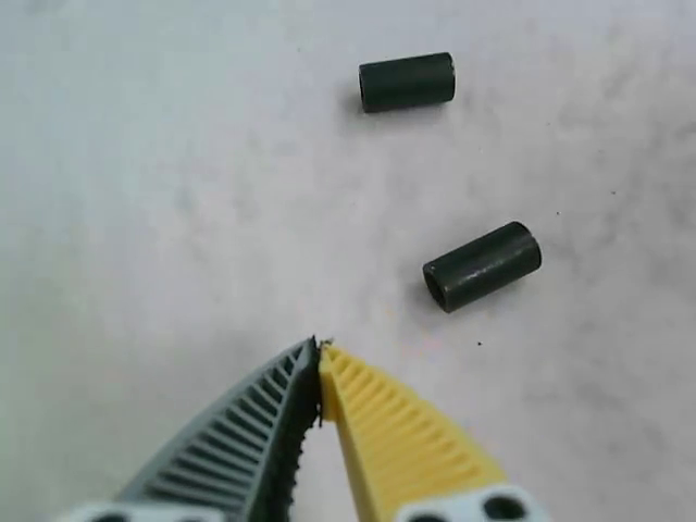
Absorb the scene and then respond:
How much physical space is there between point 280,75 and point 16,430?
0.538 feet

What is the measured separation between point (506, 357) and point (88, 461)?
14.0 cm

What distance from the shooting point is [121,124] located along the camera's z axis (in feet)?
0.68

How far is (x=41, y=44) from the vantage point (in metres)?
0.23

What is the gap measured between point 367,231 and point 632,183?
0.10 m

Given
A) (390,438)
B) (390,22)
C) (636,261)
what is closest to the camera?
(390,438)

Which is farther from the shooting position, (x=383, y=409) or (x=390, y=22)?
(x=390, y=22)

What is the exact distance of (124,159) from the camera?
0.20m

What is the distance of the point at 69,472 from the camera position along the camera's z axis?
0.524 feet

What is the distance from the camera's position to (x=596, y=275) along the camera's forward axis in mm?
164

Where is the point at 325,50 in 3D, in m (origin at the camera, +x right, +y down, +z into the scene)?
(-0.010, -0.090, 0.208)

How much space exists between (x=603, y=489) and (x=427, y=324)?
6.9 cm

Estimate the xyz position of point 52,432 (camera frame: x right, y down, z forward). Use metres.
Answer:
(-0.100, 0.056, 0.165)

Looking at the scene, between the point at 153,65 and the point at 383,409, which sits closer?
the point at 383,409

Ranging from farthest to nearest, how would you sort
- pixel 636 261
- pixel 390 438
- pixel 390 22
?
pixel 390 22 → pixel 636 261 → pixel 390 438

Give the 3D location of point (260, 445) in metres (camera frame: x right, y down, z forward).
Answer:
(-0.017, 0.034, 0.094)

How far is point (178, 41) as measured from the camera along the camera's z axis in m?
0.22

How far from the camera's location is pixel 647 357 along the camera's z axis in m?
0.15

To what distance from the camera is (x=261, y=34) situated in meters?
0.21

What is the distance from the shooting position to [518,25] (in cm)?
20.1

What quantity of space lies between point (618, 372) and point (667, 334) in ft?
0.07

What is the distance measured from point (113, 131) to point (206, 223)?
6.3 cm

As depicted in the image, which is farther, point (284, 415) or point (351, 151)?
point (351, 151)
